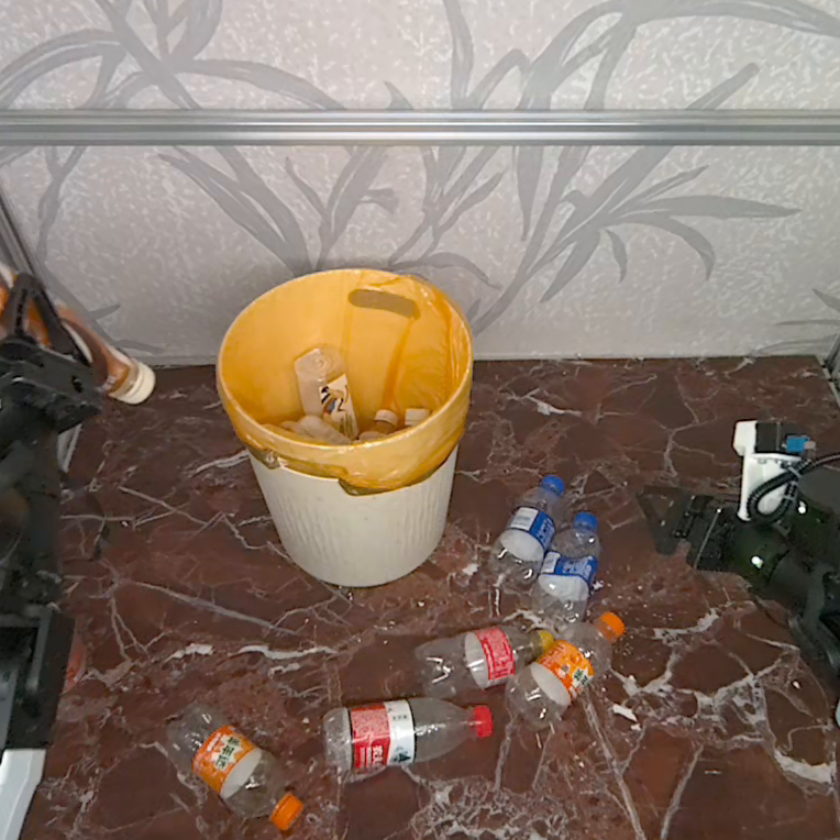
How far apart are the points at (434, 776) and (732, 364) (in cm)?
76.6
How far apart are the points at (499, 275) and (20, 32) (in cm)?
65.1
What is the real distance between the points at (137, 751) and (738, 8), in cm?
103.1
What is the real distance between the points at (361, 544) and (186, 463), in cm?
34.2
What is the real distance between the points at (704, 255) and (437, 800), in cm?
79.5
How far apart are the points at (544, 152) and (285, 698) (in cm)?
72.5
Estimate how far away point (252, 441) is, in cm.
78.1
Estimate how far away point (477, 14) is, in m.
0.887
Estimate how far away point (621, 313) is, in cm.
121.5
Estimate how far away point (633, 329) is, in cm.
123.6
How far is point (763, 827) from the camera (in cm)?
81.9
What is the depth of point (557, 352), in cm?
125.8
